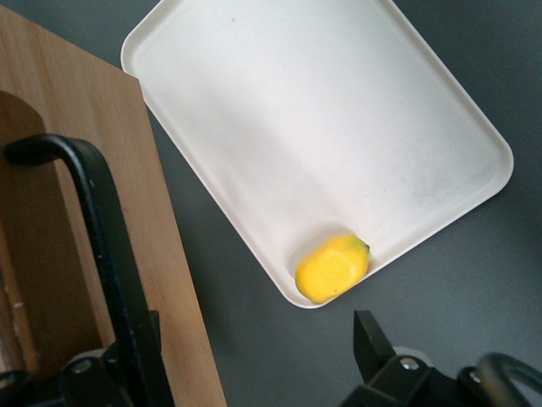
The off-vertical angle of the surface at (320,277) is 83°.
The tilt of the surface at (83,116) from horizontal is 89°.
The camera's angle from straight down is 15°.
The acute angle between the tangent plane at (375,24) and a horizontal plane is 0°.
